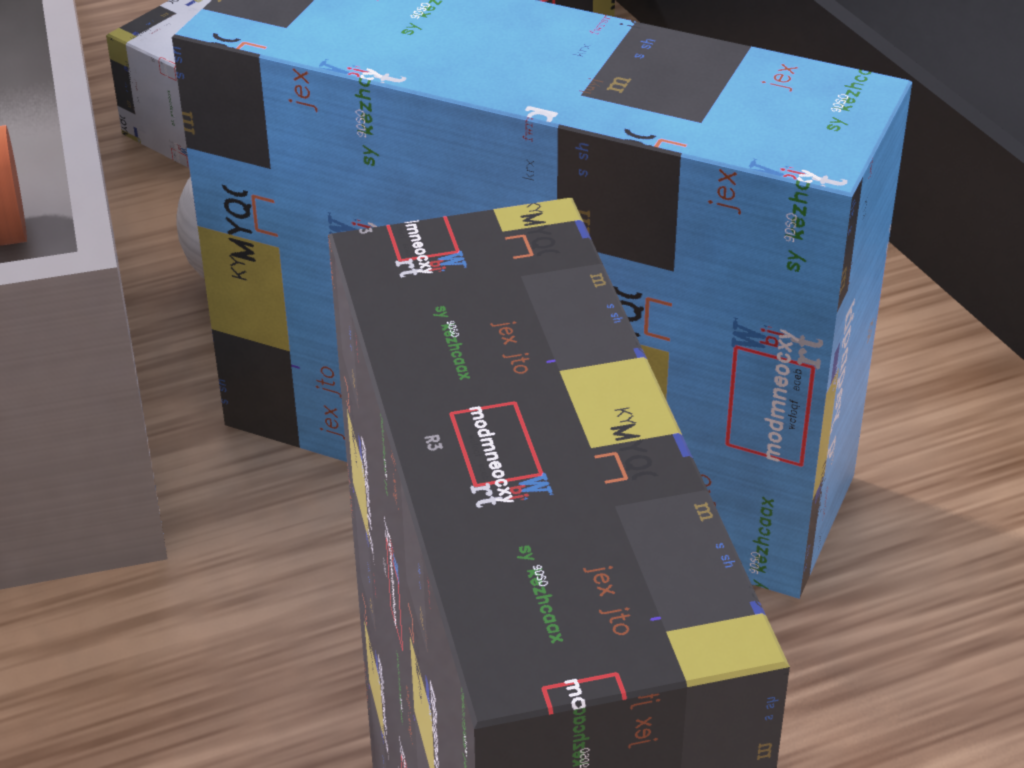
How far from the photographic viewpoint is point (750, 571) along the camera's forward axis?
62.8 cm

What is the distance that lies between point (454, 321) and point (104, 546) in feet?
0.84

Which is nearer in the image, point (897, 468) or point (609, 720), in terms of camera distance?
point (609, 720)

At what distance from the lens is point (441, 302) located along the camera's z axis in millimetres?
419

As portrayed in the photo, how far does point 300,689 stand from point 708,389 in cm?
15.4

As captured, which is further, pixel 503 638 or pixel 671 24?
pixel 671 24

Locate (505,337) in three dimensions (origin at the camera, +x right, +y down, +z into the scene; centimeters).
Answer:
(-0.1, -1.0, 41.0)

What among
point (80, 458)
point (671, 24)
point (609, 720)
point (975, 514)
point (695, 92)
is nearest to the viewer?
point (609, 720)

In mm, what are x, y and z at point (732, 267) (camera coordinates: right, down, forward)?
(62, -33, 555)

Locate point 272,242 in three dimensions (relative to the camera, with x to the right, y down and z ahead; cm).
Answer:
(-7.6, -4.5, 62.5)

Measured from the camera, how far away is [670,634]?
1.140 ft

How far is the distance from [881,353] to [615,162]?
207mm

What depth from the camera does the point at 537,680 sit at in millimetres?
340

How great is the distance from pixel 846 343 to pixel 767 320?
0.03 m

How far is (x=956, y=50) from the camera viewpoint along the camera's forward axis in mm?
872

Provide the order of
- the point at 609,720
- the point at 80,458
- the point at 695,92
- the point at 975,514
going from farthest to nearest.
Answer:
the point at 975,514 > the point at 80,458 > the point at 695,92 > the point at 609,720

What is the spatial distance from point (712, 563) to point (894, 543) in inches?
11.80

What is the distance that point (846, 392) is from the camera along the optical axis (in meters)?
0.60

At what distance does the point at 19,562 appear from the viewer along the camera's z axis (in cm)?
62.8

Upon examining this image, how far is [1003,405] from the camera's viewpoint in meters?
0.70

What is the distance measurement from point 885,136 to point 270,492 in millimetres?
244

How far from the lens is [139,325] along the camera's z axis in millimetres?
734

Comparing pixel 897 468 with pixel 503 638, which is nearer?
pixel 503 638
